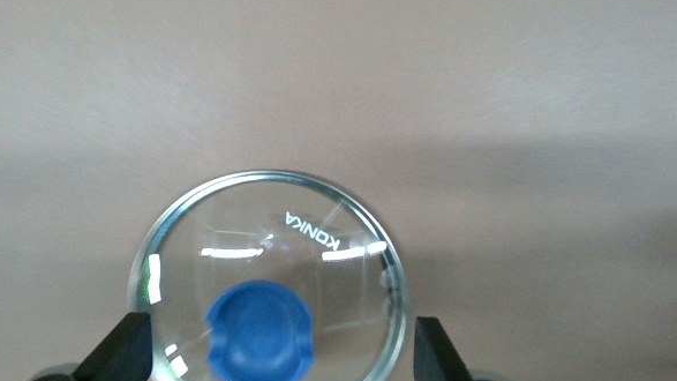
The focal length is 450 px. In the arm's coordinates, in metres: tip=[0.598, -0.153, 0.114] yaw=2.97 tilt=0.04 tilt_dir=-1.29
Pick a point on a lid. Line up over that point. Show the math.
Lid: pixel (263, 328)
Spot straight below the gripper: (299, 262)
Offset right in the picture ≈ -0.016 m
Offset up in the picture ≈ -0.023 m
Picture right, in the arm's axes = (cos(yaw), sin(yaw)) = (cos(2.97), sin(2.97)) = (-0.985, 0.171)
Picture up, in the arm's axes = (-sin(yaw), cos(yaw)) = (-0.171, -0.985)
Move = offset right · picture right + offset up · picture up = -0.016 · (-0.985, 0.171) + (-0.023) · (-0.171, -0.985) = (0.020, 0.020) m
New position = tip + move = (0.598, -0.153) + (0.020, 0.020) = (0.618, -0.133) m
Length of the move = √(0.020² + 0.020²) = 0.028 m
Lined up before the move (within 0.02 m)? 0.028 ≥ 0.02, so no
